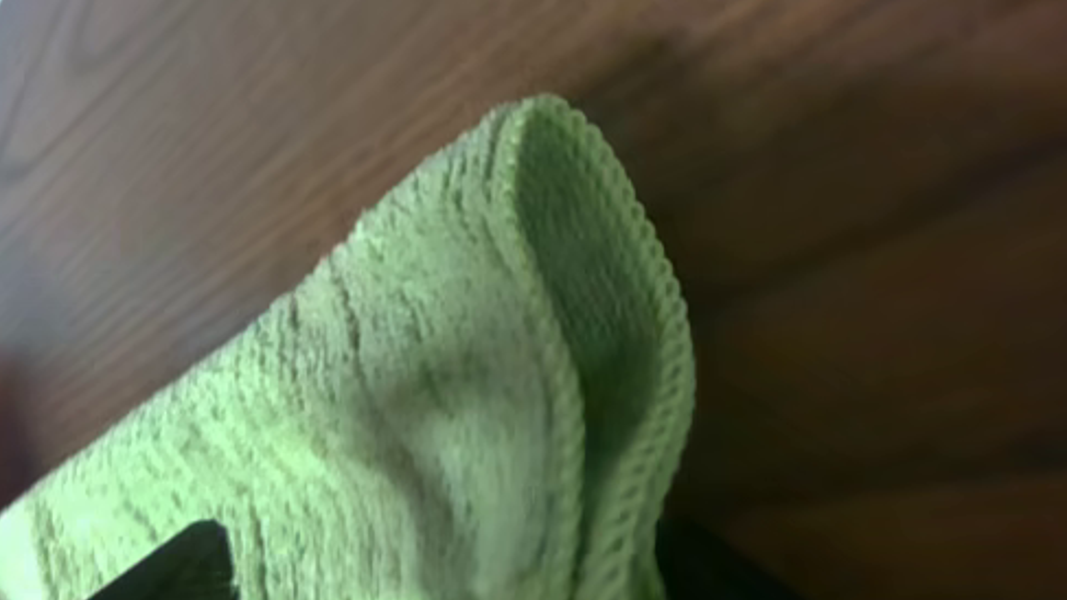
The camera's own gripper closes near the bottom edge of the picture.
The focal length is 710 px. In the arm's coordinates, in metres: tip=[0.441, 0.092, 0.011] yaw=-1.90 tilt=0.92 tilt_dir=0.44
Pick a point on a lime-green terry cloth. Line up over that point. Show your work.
Lime-green terry cloth: at (423, 436)
Going straight down, the gripper lands at: (453, 572)
Offset right in the picture ≈ -0.004 m
Offset up in the picture ≈ 0.019 m
Picture right, in the arm's axes = (cos(yaw), sin(yaw)) = (cos(-1.90), sin(-1.90)) = (-0.323, -0.946)
Picture up, in the arm's axes = (-sin(yaw), cos(yaw)) = (0.946, -0.323)
Move = offset right * picture right + offset up * picture up = -0.004 * (-0.323, -0.946) + 0.019 * (0.946, -0.323) = (0.019, -0.002) m
Goal = tip + move = (0.441, 0.092) + (0.019, -0.002) = (0.460, 0.090) m
Length of the move = sqrt(0.019^2 + (-0.002)^2) = 0.019 m
Lined up before moving (within 0.02 m)? 0.019 < 0.02, so yes
